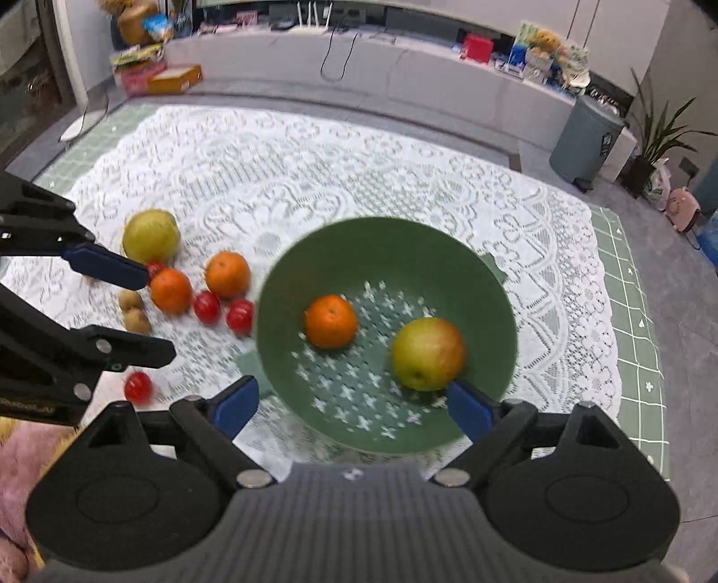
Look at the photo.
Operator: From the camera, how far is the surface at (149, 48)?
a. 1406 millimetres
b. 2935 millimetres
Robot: a.
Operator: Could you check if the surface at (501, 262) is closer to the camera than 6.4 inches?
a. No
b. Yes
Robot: a.
